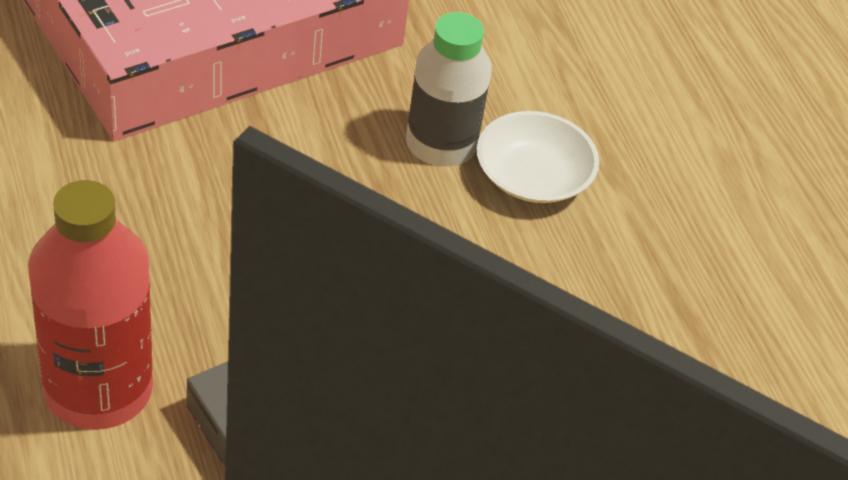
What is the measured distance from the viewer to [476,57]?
1018mm

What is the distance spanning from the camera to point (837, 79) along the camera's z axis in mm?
1165

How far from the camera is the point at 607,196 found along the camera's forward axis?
1067mm

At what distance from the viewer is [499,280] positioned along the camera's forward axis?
43.5cm

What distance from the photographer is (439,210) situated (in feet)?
3.426

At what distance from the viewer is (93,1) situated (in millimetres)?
1057

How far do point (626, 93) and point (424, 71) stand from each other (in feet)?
0.581

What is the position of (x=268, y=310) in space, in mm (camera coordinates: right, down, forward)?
(-47, 21, 502)

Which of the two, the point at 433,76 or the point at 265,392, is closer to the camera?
the point at 265,392

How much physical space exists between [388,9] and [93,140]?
0.704 feet

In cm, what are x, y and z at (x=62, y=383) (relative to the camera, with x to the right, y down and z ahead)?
(-19.3, 7.7, 88.3)

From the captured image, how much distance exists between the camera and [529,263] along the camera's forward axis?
1.023m

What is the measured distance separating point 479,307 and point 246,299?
0.091 m

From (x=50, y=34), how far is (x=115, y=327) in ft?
1.052

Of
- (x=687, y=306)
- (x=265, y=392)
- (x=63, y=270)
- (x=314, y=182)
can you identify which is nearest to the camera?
(x=314, y=182)

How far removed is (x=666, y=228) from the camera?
105.4 centimetres

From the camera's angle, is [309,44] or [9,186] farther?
[309,44]

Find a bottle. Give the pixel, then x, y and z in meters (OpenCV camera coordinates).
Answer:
[92,311], at (-0.167, 0.036, 0.833)
